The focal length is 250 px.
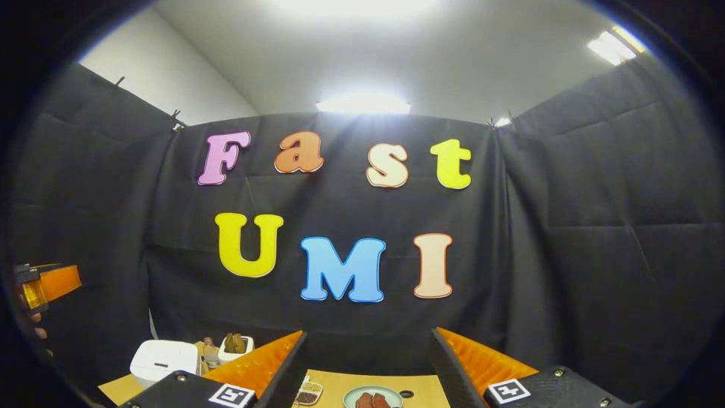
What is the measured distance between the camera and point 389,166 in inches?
41.43

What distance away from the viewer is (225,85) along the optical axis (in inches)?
91.06

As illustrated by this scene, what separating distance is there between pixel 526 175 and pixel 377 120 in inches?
29.39

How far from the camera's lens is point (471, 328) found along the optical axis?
81.2 centimetres

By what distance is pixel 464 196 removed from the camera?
1.01 m

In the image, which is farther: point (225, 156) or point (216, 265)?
point (225, 156)

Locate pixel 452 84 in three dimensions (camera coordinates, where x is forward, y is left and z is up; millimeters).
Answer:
(2381, -1032, 1646)

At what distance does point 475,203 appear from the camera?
0.99m

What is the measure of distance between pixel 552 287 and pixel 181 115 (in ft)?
10.08

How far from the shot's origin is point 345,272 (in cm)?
93.0

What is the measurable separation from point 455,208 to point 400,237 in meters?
0.28

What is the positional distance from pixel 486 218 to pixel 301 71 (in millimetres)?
2645

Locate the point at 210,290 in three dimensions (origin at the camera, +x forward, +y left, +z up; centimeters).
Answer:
(87.9, 70.8, -42.4)

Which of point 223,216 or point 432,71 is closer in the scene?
point 223,216

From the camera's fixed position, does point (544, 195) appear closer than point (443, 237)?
Yes

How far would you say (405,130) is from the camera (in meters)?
1.12

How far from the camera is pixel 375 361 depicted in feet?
2.68
